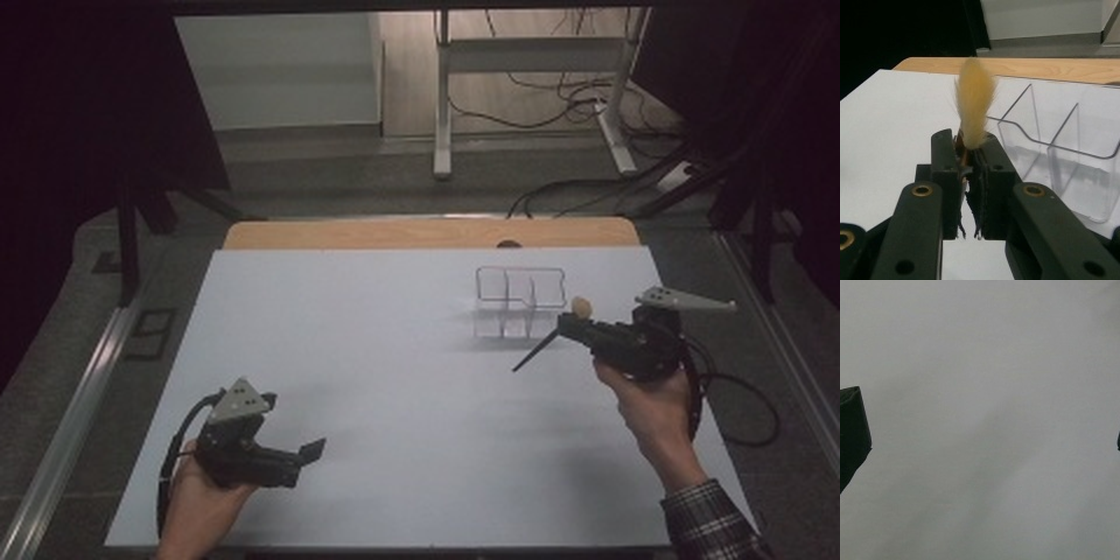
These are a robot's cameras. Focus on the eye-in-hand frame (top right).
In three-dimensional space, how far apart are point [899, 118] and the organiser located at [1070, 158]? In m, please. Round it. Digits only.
0.33
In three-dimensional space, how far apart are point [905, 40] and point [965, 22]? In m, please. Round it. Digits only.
0.34
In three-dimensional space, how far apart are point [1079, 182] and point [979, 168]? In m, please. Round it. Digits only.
0.15
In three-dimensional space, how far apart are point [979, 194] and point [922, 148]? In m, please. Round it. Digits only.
0.30
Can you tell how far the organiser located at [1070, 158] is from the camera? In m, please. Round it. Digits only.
0.20
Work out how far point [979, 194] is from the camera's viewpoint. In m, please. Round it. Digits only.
0.09
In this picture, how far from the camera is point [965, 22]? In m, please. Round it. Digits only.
1.40
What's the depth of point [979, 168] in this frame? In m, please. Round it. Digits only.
0.09
